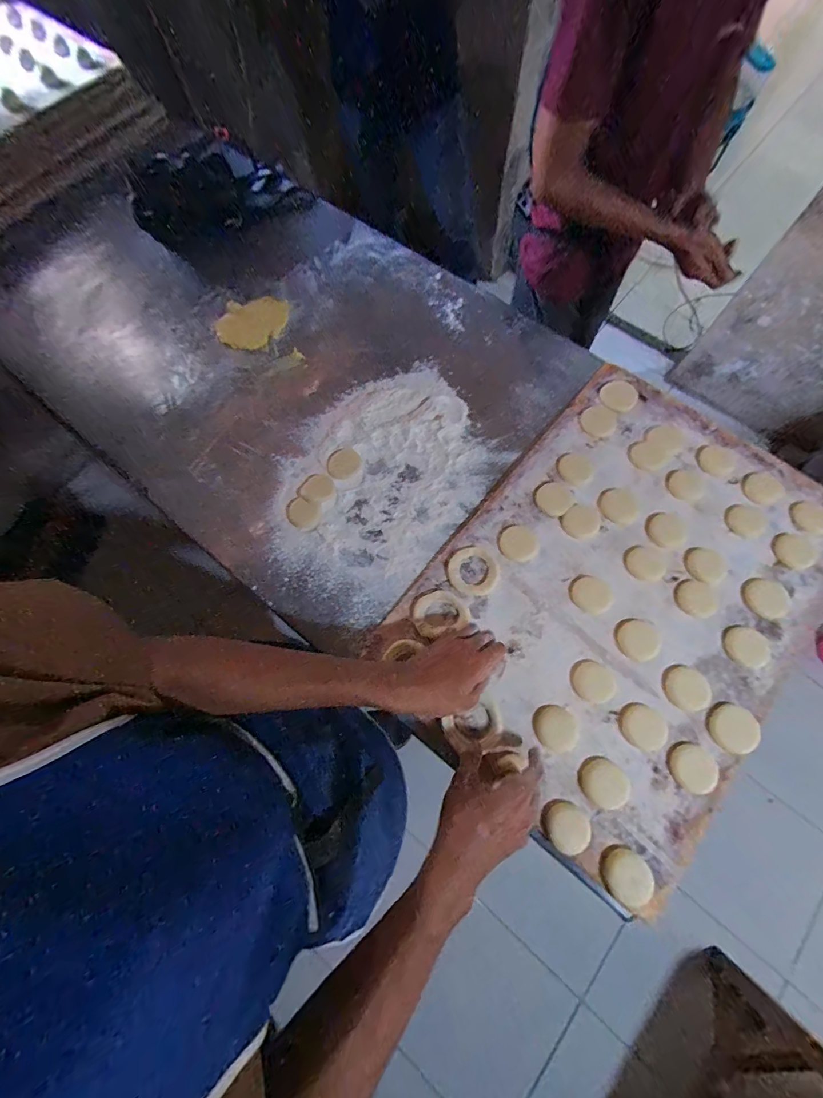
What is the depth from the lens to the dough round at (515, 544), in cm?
54.0
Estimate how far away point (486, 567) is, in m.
0.527
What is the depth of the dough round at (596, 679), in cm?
48.1
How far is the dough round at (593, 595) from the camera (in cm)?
51.4
